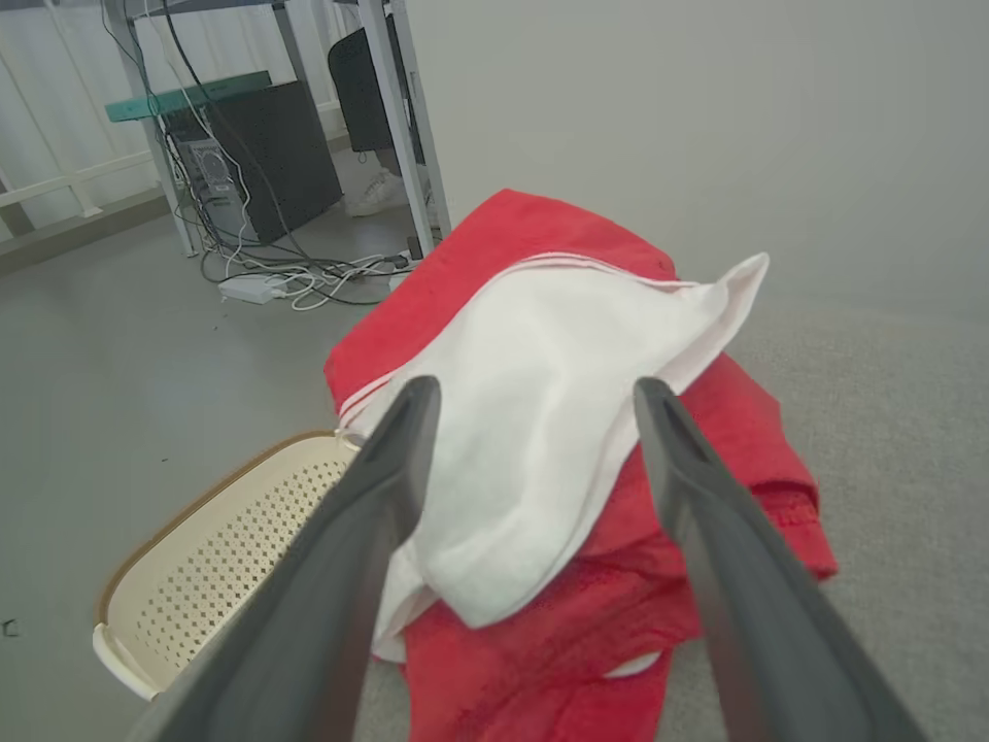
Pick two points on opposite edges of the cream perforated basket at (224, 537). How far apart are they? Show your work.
Physical span ≈ 31.0 cm
Opposite edges: (107, 668), (320, 432)
Span in pixels = √((320 − 107)² + (668 − 432)²) = 318 px
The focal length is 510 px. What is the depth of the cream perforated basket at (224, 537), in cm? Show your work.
Depth = focal length × physical span ÷ span in pixels = 510 × 31.0 ÷ 318 = 49.7 cm
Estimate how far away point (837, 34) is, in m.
0.495
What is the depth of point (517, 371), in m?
0.157
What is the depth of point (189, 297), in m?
1.304
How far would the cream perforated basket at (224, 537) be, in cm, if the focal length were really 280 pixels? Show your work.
Depth = focal length × physical span ÷ span in pixels = 280 × 31.0 ÷ 318 = 27.3 cm
